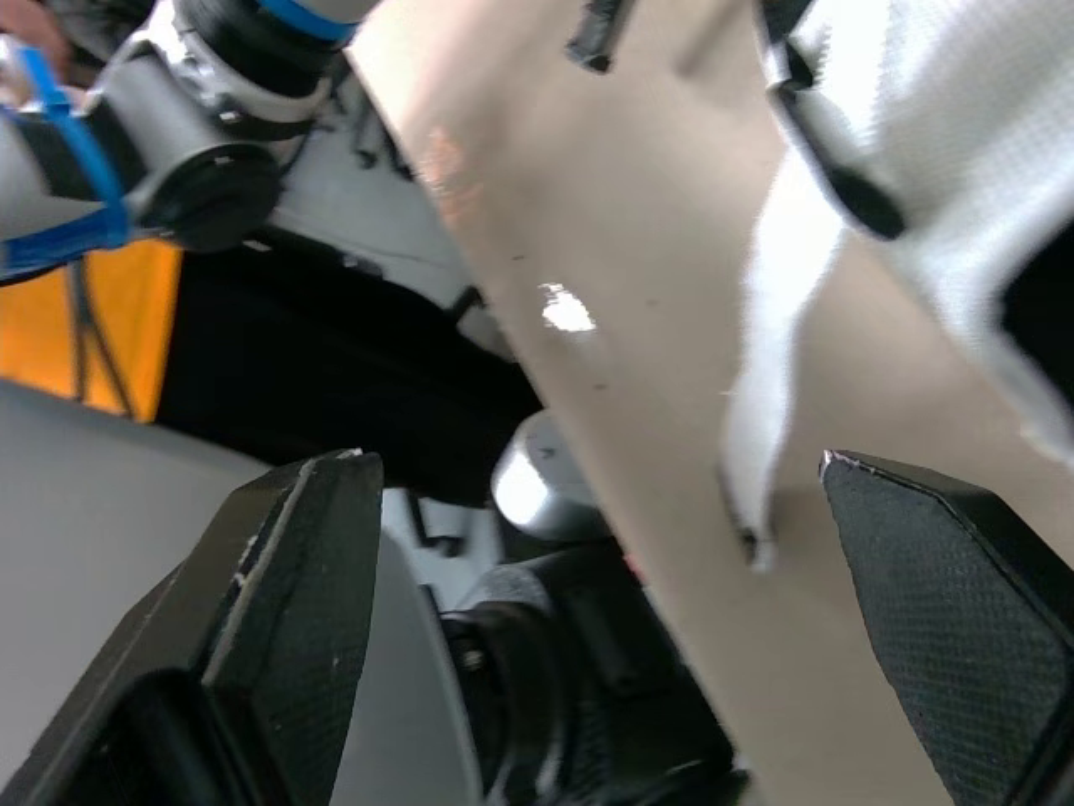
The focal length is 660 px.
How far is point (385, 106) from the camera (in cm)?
36.6
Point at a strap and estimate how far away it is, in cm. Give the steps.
Pixel: (79, 138)
Endpoints: (38, 51), (124, 243)
Size in the image = √((124 − 38)² + (243 − 51)²) = 210 px
Physical size ≈ 8.6 cm
Depth = focal length × physical size / size in the image = 660 × 8.6 / 210 = 27.0 cm
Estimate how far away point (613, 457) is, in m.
0.198
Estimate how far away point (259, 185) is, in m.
0.285
